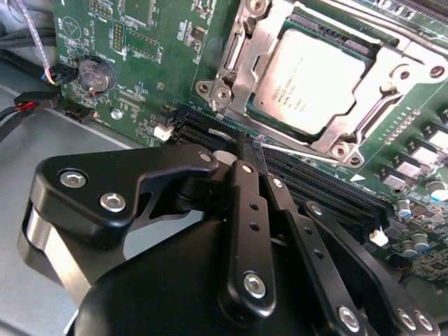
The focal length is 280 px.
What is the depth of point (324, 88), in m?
0.128
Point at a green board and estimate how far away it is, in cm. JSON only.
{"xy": [141, 42], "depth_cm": 15.1}
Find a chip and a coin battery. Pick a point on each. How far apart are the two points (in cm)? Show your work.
Chip: at (318, 80), depth ≈ 12.7 cm
Coin battery: at (94, 73), depth ≈ 16.6 cm
Difference across the image ≈ 12.3 cm
Depth difference = 16.6 - 12.7 = 3.9 cm
Distance = sqrt(difference across the image^2 + depth difference^2) = sqrt(12.3^2 + 3.9^2) = 12.9 cm
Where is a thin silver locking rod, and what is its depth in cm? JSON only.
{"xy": [297, 152], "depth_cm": 15.8}
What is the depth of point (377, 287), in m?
0.085
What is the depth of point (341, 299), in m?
0.068
